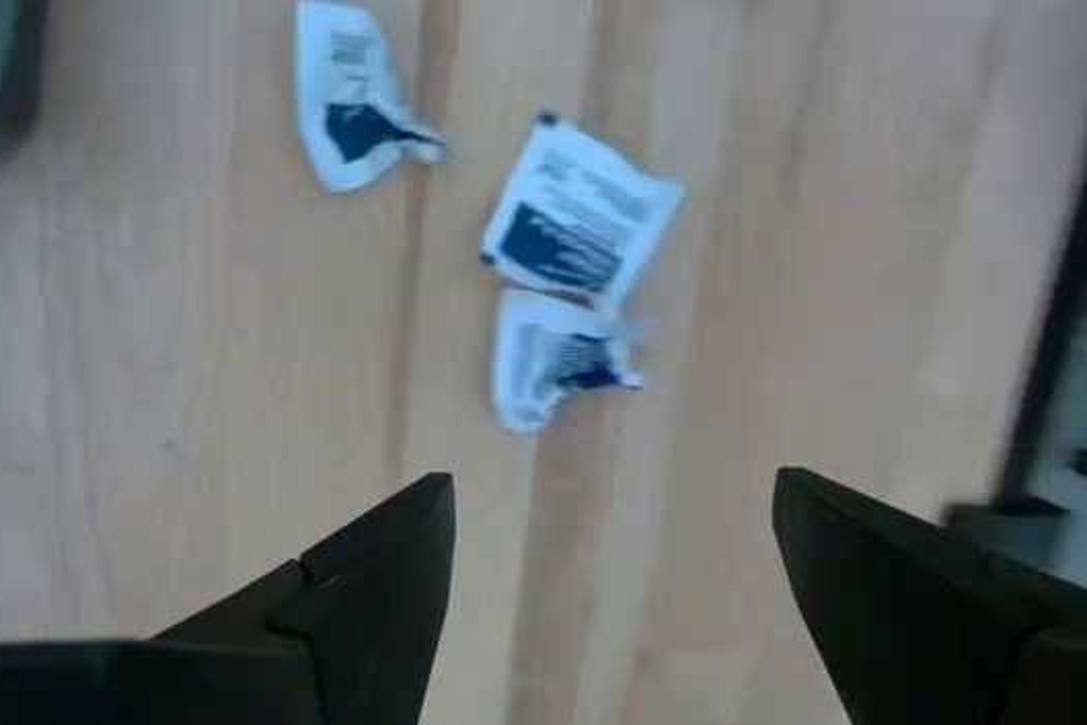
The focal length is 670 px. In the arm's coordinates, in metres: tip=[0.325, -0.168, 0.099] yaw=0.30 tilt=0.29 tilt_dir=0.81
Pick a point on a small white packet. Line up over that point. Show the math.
Small white packet: pixel (360, 130)
Spot straight below the gripper: (504, 376)
Error right in the picture: about -0.037 m
Error up in the picture: about 0.069 m
Picture right, in the arm's axes = (cos(yaw), sin(yaw)) = (cos(0.30), sin(0.30)) = (0.955, 0.296)
Picture up, in the arm's axes = (-sin(yaw), cos(yaw)) = (-0.296, 0.955)
Move = error right * picture right + error up * picture up = -0.037 * (0.955, 0.296) + 0.069 * (-0.296, 0.955) = (-0.056, 0.055) m
Goal = tip + move = (0.325, -0.168) + (-0.056, 0.055) = (0.269, -0.113) m
Distance to move = sqrt((-0.056)^2 + 0.055^2) = 0.078 m
Lined up before moving (within 0.02 m)? 0.078 >= 0.02, so no
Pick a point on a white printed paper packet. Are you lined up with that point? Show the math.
White printed paper packet: pixel (559, 341)
Spot straight below the gripper: (504, 376)
Error right in the picture: about 0.017 m
Error up in the picture: about 0.010 m
Picture right, in the arm's axes = (cos(yaw), sin(yaw)) = (cos(0.30), sin(0.30)) = (0.955, 0.296)
Picture up, in the arm's axes = (-sin(yaw), cos(yaw)) = (-0.296, 0.955)
Move = error right * picture right + error up * picture up = 0.017 * (0.955, 0.296) + 0.010 * (-0.296, 0.955) = (0.013, 0.015) m
Goal = tip + move = (0.325, -0.168) + (0.013, 0.015) = (0.338, -0.153) m
Distance to move = sqrt(0.013^2 + 0.015^2) = 0.01985 m
Lined up (within 0.02 m)? 0.01985 < 0.02, so yes
